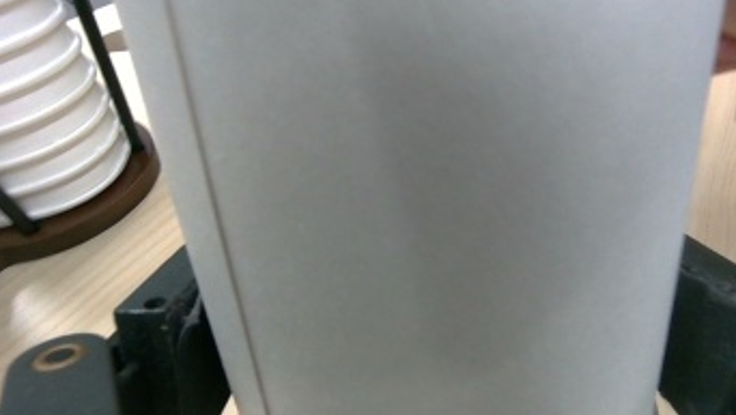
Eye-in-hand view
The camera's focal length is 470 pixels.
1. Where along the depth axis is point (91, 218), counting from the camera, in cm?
21.8 centimeters.
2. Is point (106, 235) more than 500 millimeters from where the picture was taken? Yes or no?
No.
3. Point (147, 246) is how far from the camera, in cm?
21.7 centimeters.
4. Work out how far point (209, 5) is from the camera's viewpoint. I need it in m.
0.038 meters.
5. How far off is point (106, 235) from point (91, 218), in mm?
10 millimeters.
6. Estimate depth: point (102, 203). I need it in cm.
22.4 centimeters.
